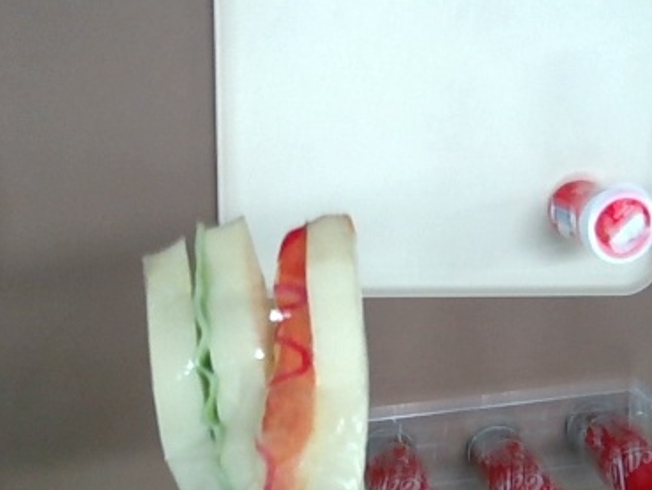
Input: what is distance of the sandwich at <257, 404> to the camera
Measure in centimeters. Tell me briefly.
Output: 14.1 cm, roughly.
Input: what is distance of pixel <561, 257> to the camera
Measure in centimeters. Tell me briefly.
Output: 58.8 cm, roughly.
Input: what is distance of pixel <393, 161> to the camera
Measure in centimeters. Tell me briefly.
Output: 56.1 cm, roughly.
Input: what is distance of pixel <175, 225> to the camera
Measure in centimeters. Tell me briefly.
Output: 56.6 cm, roughly.
Input: what is distance of pixel <398, 237> to the camera
Measure in centimeters. Tell me briefly.
Output: 57.7 cm, roughly.
Input: what is distance of pixel <16, 478> to the camera
Measure in centimeters. Tell me briefly.
Output: 60.7 cm, roughly.
Input: I want to know how far pixel <614, 239> is from the camera. Measure in centimeters. Tell me briefly.
Output: Estimated at 51.3 cm.
Input: Tell me if pixel <545, 427> is nearer to the camera than 100 cm. Yes or no?
Output: Yes.
